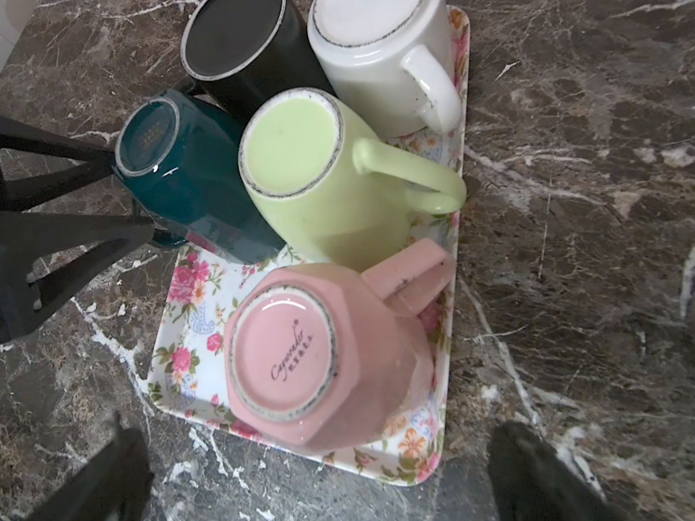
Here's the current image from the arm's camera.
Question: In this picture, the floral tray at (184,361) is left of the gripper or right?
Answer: left

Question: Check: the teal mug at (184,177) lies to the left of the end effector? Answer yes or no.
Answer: Yes

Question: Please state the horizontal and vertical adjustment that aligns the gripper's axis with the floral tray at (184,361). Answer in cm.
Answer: 10.6 left / 13.7 down

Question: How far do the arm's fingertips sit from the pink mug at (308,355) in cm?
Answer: 5.5

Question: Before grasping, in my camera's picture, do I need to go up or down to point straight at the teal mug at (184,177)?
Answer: up

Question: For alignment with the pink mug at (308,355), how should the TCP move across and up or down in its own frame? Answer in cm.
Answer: 0.5 left / 2.2 down

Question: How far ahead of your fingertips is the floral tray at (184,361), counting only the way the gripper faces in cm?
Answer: 16.4

